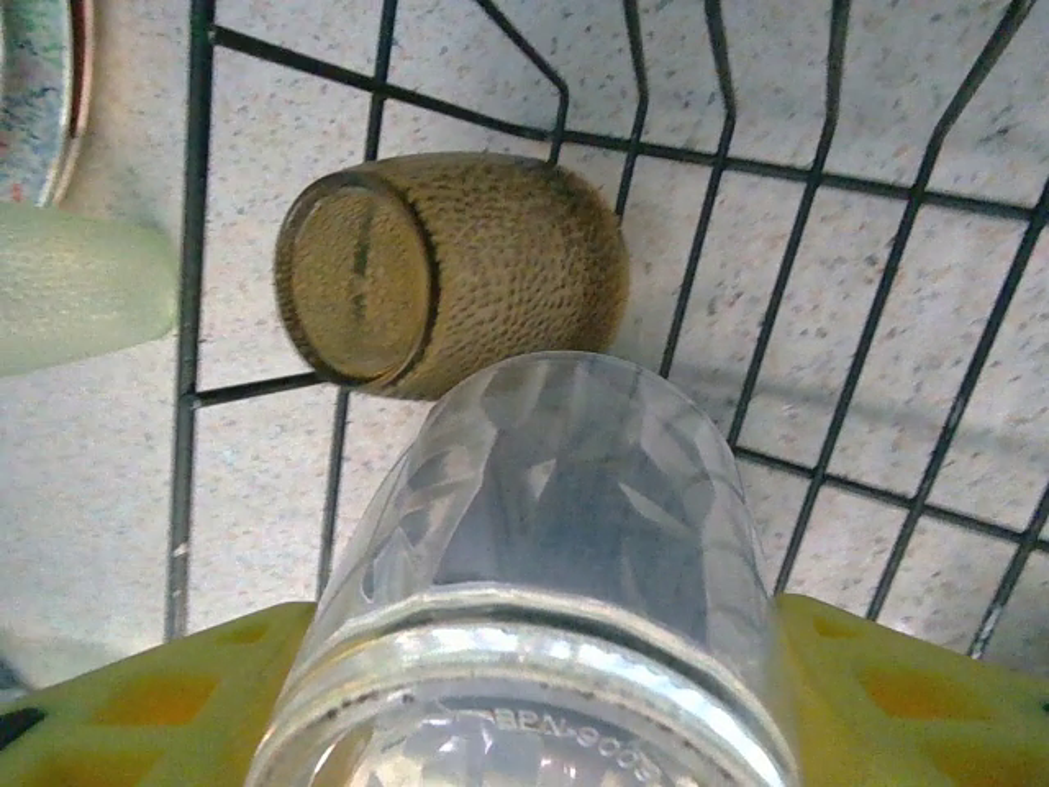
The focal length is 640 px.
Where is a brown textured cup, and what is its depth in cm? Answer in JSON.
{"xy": [435, 266], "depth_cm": 13.2}
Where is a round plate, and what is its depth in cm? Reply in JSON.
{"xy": [38, 69], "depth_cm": 31.7}
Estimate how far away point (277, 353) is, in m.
0.301
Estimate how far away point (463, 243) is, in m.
0.135
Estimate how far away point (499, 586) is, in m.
0.061
